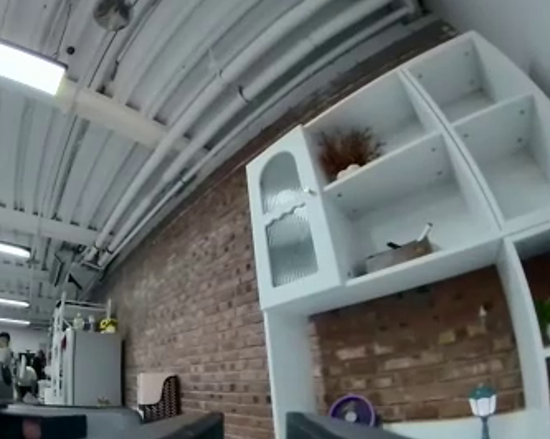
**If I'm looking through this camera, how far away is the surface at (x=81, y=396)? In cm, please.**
Its depth is about 151.8 cm.

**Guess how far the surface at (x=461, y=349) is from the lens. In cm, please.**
It's 62.0 cm away.

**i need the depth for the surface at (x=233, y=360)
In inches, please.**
Approximately 45.7 in.

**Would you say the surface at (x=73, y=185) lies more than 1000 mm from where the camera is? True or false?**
true

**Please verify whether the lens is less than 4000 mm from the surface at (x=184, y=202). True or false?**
true

